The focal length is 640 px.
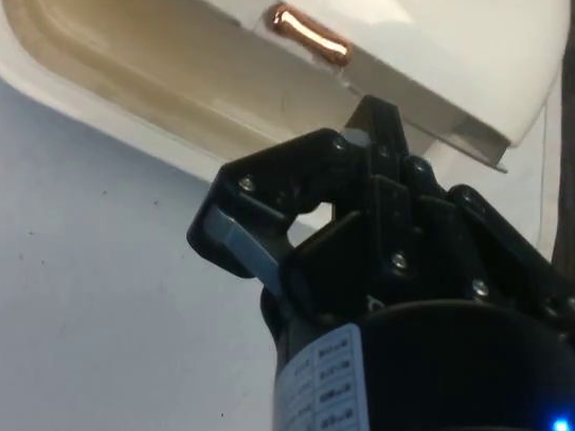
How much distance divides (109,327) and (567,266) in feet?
4.415

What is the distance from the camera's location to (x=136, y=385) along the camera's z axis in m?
0.649

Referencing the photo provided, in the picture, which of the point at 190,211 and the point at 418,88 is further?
the point at 190,211

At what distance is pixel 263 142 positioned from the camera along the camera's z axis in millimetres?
563

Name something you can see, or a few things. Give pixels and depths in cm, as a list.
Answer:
- copper handle (310, 34): 30.2 cm

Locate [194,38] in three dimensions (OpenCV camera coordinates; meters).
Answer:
(-0.077, -0.147, 0.538)

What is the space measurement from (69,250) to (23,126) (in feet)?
0.383

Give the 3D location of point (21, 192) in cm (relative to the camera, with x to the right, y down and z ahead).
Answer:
(-22.8, -2.0, 55.7)

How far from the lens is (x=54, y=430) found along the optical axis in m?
0.649

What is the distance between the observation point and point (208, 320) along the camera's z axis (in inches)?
25.14

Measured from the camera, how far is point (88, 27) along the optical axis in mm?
518

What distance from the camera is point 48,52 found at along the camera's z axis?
0.450 m

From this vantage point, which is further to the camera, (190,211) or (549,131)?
(549,131)

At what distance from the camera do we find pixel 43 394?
63.2 centimetres

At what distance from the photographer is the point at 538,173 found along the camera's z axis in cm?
65.0

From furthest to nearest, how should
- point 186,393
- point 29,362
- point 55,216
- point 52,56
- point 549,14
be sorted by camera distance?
point 186,393 → point 29,362 → point 55,216 → point 52,56 → point 549,14

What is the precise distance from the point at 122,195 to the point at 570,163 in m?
1.268

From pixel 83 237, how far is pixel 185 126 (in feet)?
0.575
